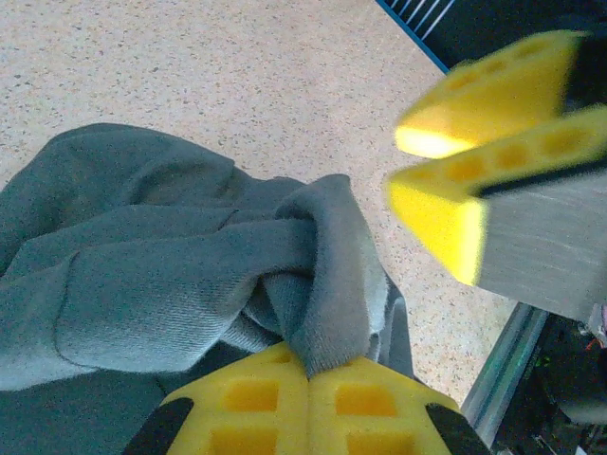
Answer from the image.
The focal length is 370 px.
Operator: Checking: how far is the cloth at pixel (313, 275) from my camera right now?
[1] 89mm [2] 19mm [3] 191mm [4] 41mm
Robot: [1] 89mm
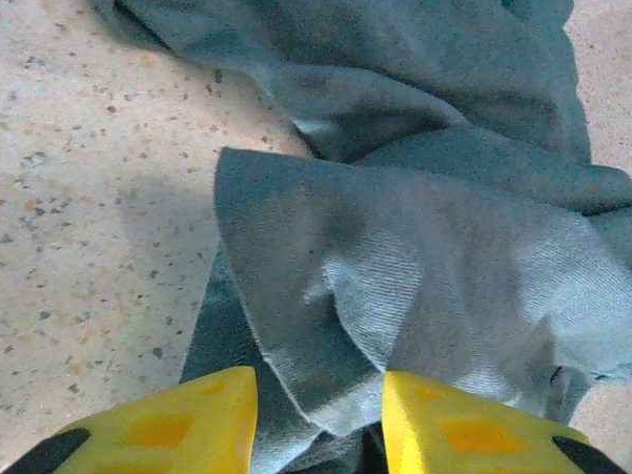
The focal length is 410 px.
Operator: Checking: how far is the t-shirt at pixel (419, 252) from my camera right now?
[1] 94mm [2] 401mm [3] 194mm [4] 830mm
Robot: [1] 94mm
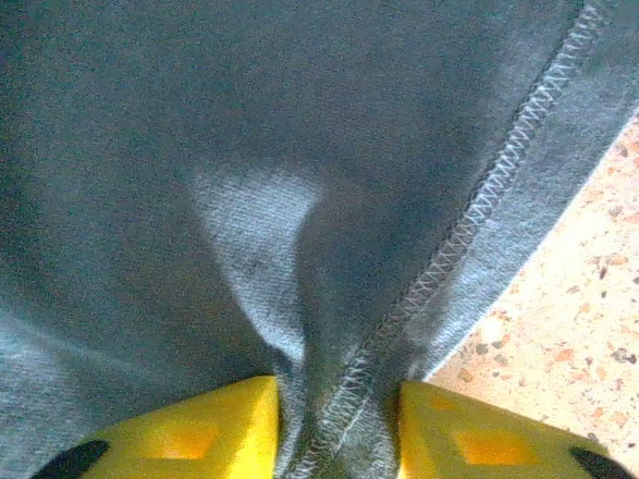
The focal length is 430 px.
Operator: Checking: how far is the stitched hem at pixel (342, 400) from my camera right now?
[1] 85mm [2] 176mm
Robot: [1] 85mm
